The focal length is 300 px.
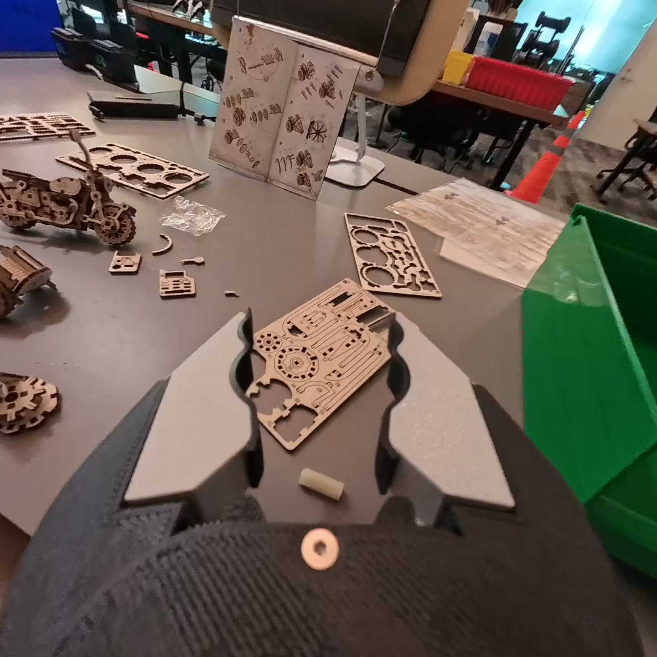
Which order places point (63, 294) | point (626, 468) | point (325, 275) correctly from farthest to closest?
point (325, 275) > point (63, 294) > point (626, 468)

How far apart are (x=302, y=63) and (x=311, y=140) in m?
0.088

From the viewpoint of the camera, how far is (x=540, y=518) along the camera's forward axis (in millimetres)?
58

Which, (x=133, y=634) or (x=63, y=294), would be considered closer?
(x=133, y=634)

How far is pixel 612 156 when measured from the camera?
16.344 ft

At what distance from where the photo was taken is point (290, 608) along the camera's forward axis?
42 millimetres

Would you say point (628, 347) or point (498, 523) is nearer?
point (498, 523)

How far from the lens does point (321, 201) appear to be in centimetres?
44.6

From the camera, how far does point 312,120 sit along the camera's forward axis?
0.417 metres

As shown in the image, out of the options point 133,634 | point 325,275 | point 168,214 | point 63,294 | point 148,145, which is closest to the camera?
point 133,634

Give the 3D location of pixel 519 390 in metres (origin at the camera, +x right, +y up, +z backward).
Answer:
(0.163, -0.053, -0.264)

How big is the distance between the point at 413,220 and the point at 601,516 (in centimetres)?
39.8

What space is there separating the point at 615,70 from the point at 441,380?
7.708 meters

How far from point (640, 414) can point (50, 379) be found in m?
0.321

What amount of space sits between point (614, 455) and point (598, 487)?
0.054ft

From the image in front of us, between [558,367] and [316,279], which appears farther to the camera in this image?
[316,279]

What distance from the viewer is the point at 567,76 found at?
5.131 meters

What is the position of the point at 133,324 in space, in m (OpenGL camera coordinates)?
(-0.153, 0.004, -0.234)

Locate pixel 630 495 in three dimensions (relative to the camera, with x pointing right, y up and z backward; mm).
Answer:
(208, -116, -212)

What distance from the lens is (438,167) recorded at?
9.763 ft

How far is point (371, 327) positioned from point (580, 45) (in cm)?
754.4

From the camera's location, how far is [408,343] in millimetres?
108

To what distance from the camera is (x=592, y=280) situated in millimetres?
223
